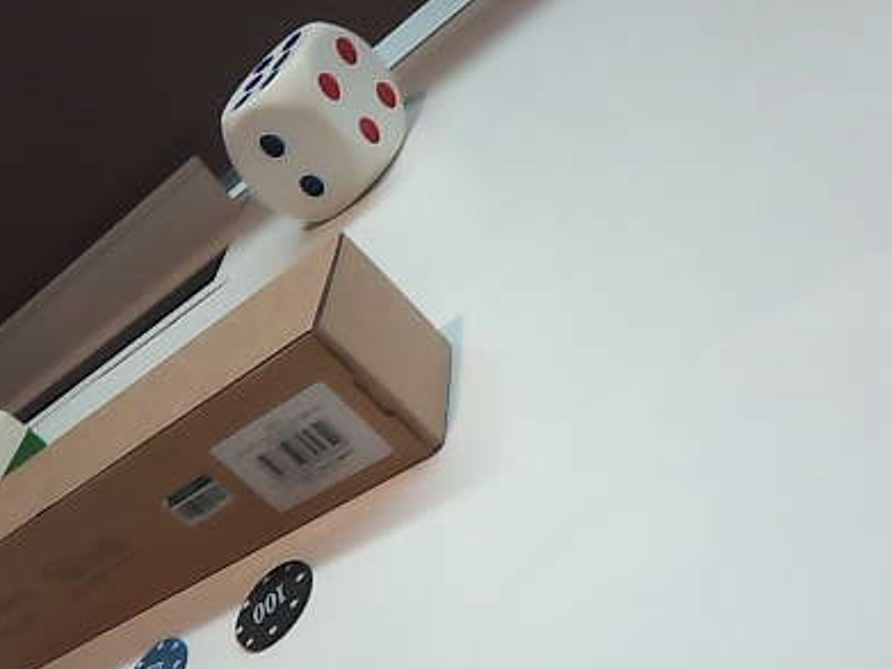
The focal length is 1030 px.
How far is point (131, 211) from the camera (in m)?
0.841
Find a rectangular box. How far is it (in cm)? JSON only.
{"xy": [174, 471], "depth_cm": 40.2}
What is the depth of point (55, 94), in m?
0.773
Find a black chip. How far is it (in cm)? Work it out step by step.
Pixel: (274, 606)
Edges: (242, 648), (305, 564)
Span in the image = sqrt((305 - 242)^2 + (648 - 564)^2) = 105 px
Physical span ≈ 3.9 cm
Depth = focal length * physical span / span in the image = 1030 * 3.9 / 105 = 38.3 cm
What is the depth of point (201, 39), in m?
0.732
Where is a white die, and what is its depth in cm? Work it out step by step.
Pixel: (313, 122)
Edges: (248, 191), (382, 57)
Span in the image = sqrt((382 - 248)^2 + (191 - 57)^2) = 190 px
Physical span ≈ 11.1 cm
Depth = focal length * physical span / span in the image = 1030 * 11.1 / 190 = 60.2 cm
